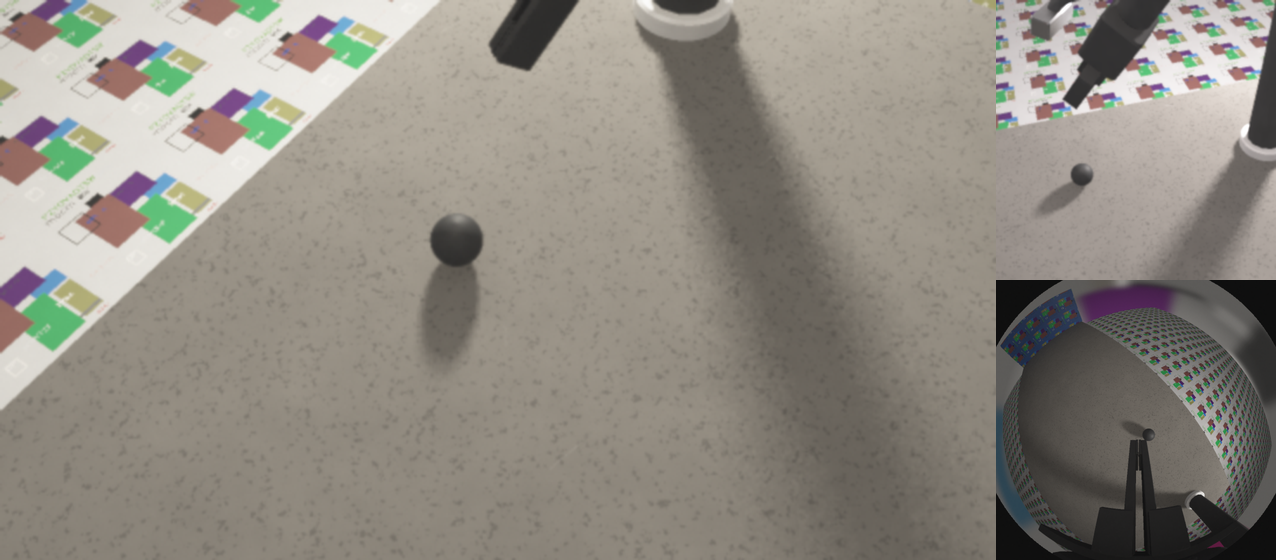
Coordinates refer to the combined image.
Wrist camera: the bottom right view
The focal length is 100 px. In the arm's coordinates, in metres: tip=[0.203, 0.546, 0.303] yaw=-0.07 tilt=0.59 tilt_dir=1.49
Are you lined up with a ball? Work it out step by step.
Ball: pixel (1148, 434)
Going straight down, the gripper lands at: (1136, 443)
Offset right in the picture ≈ 0.035 m
Offset up in the picture ≈ 0.027 m
Picture right, in the arm's axes = (cos(yaw), sin(yaw)) = (cos(-0.07), sin(-0.07)) = (0.998, -0.070)
Picture up, in the arm's axes = (-sin(yaw), cos(yaw)) = (0.070, 0.998)
Move = offset right × picture right + offset up × picture up = 0.035 × (0.998, -0.070) + 0.027 × (0.070, 0.998) = (0.037, 0.024) m
Goal = tip + move = (0.203, 0.546) + (0.037, 0.024) = (0.240, 0.570) m
Distance to move = √(0.037² + 0.024²) = 0.044 m
Lined up (within 0.02 m)? 0.044 ≥ 0.02, so no
